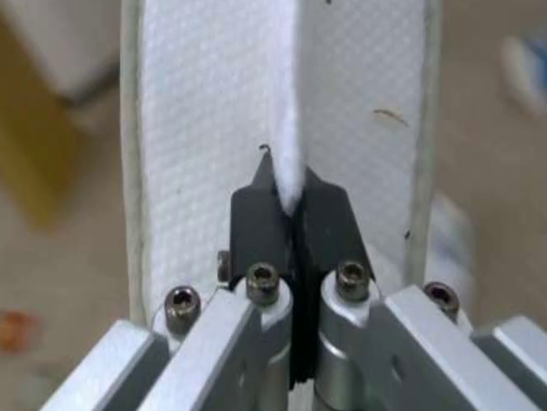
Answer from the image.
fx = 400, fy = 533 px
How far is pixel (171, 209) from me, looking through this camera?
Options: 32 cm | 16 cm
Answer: 16 cm
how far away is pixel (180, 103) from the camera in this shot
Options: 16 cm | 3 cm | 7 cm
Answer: 16 cm
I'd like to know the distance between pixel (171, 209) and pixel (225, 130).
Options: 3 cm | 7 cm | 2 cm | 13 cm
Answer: 3 cm
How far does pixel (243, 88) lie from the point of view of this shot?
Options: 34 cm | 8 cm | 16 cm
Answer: 16 cm
